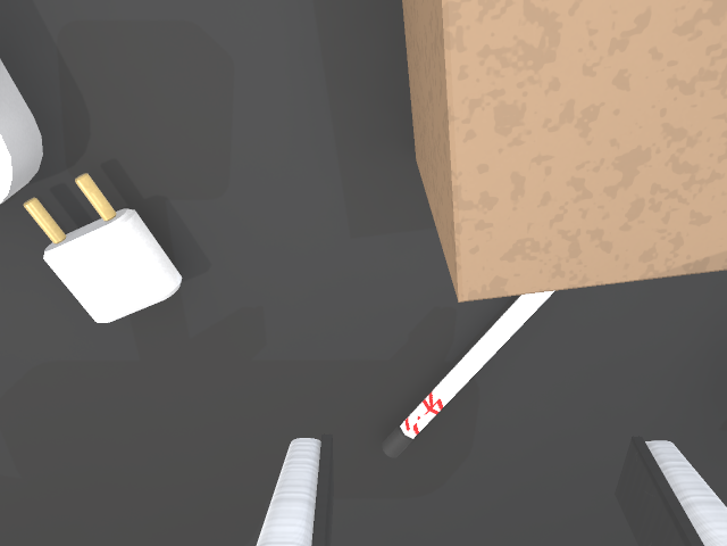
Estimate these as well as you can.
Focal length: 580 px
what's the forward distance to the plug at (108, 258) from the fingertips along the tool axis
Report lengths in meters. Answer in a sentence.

The remaining forward travel before the fingers are even with the plug at (108, 258) is 0.080 meters.

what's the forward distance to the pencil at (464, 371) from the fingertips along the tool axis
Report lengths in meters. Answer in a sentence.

The remaining forward travel before the fingers are even with the pencil at (464, 371) is 0.091 meters.

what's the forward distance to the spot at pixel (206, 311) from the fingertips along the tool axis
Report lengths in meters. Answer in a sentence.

The remaining forward travel before the fingers are even with the spot at pixel (206, 311) is 0.095 meters.

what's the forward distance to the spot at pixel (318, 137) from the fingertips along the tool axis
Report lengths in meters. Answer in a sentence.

The remaining forward travel before the fingers are even with the spot at pixel (318, 137) is 0.095 meters.

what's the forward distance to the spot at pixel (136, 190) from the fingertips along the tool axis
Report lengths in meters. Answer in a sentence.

The remaining forward travel before the fingers are even with the spot at pixel (136, 190) is 0.094 meters.

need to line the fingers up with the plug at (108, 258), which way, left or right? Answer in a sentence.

In the photo, the plug at (108, 258) is found to the left of the gripper.

